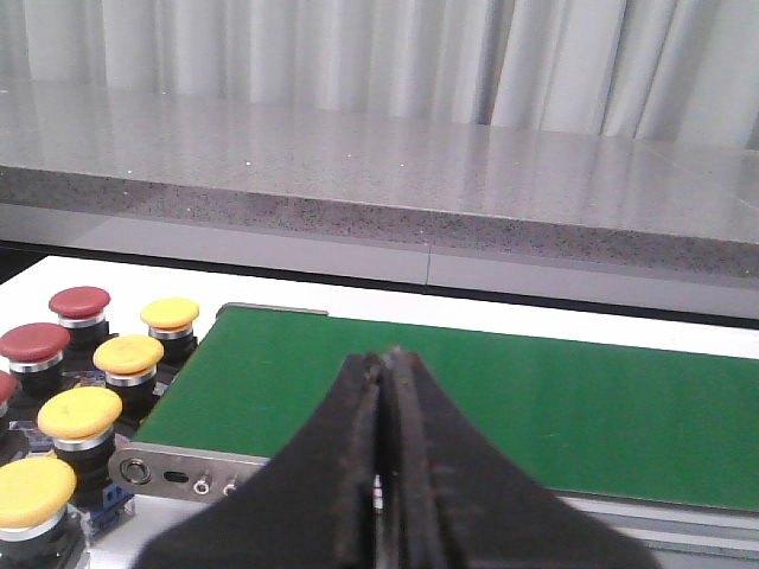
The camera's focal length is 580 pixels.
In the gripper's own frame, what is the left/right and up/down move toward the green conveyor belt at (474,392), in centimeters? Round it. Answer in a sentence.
The in-plane displacement from the gripper axis to the green conveyor belt at (474,392) amounts to 6 cm to the right and 13 cm down.
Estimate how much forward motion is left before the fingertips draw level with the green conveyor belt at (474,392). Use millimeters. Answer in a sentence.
The axial distance from the jaws to the green conveyor belt at (474,392) is 202 mm.
